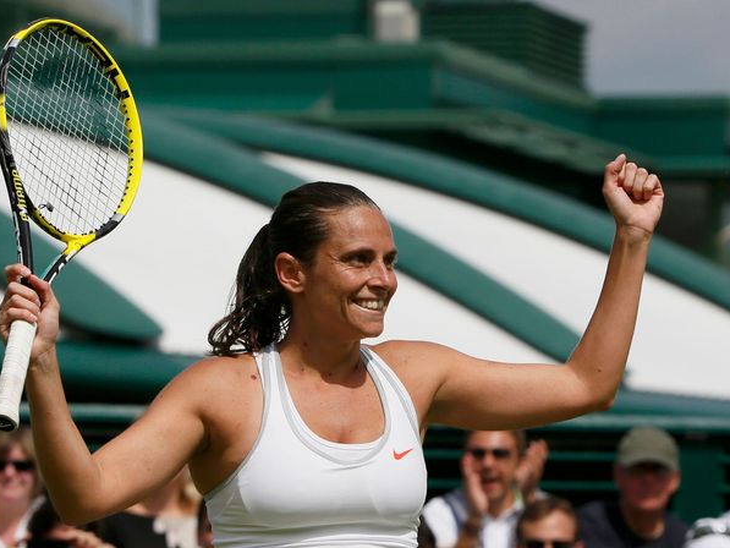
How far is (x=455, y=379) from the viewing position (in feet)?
27.0

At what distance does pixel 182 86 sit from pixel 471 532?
47634mm

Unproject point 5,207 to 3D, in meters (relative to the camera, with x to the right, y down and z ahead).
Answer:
(-2.61, -0.48, 27.24)

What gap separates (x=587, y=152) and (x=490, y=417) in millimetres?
56815

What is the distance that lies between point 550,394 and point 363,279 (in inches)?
27.8

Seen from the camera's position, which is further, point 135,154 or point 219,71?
point 219,71

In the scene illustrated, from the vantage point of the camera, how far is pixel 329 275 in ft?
25.7

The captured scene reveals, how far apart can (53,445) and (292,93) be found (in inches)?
2213

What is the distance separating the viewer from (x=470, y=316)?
29.2 meters

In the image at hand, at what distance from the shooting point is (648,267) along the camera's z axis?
1404 inches

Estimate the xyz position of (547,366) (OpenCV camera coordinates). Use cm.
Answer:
(41, 21, 836)

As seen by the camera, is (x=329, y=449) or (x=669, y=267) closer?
(x=329, y=449)

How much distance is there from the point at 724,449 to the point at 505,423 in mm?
11954

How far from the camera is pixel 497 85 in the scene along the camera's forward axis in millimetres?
68075

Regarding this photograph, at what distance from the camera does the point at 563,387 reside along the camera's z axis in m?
8.32

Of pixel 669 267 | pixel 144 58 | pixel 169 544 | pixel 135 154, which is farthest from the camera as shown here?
pixel 144 58

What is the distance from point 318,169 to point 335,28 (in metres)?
41.8

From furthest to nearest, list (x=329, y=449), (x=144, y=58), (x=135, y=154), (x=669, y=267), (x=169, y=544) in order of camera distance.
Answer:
(x=144, y=58) → (x=669, y=267) → (x=169, y=544) → (x=135, y=154) → (x=329, y=449)

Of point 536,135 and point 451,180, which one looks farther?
point 536,135

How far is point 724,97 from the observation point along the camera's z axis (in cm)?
6878

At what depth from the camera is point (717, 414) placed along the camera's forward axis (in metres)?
26.0

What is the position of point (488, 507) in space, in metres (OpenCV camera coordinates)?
(0.53, 0.99, 16.03)

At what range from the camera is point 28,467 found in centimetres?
1563
